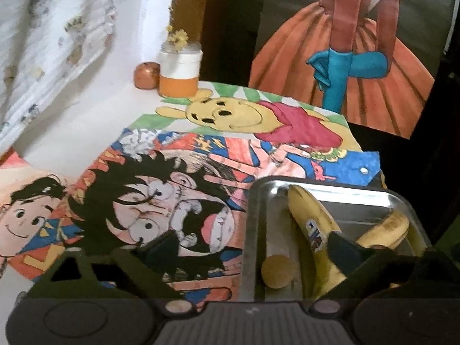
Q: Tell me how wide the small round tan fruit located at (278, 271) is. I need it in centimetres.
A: 2.8 cm.
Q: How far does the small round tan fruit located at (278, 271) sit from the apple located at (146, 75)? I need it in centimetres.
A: 45.5 cm.
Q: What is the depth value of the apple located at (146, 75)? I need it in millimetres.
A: 458 mm.
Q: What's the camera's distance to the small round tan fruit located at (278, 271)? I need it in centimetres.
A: 18.1 cm.
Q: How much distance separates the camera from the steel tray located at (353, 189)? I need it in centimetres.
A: 28.7 cm.
